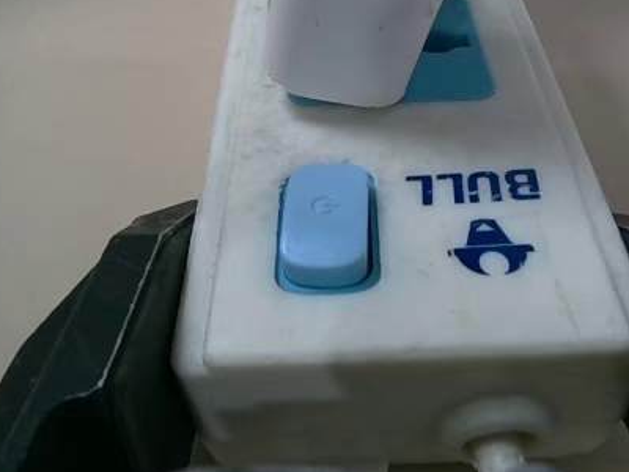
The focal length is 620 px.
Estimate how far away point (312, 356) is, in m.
0.066
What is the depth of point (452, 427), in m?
0.075
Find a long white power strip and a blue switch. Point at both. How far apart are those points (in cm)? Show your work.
Long white power strip: pixel (499, 318), depth ≈ 6.8 cm
Blue switch: pixel (324, 247), depth ≈ 7.1 cm
Gap in the image plane ≈ 2.1 cm
Depth gap = 7.1 − 6.8 = 0.3 cm
Straight-line distance = √(gap in the image plane² + depth gap²) = √(2.1² + 0.3²) = 2.1 cm
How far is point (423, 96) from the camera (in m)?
0.093
